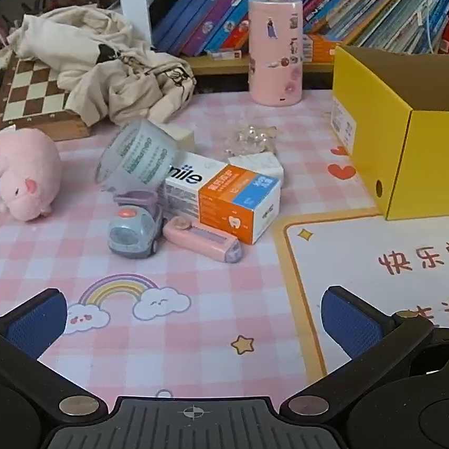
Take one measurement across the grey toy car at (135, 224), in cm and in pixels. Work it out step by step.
Actual span: about 4.8 cm
Edge pixels: (109, 223), (162, 226)
Span in the image = sqrt((162 - 109)^2 + (226 - 223)^2) = 53 px
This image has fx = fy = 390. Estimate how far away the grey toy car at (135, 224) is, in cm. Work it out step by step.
Depth = focal length * actual span / span in the image = 390 * 4.8 / 53 = 35.3 cm
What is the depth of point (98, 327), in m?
0.282
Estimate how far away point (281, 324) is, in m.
0.273
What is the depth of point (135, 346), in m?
0.266
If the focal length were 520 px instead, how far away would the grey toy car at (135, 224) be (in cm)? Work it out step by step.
Depth = focal length * actual span / span in the image = 520 * 4.8 / 53 = 47.1 cm
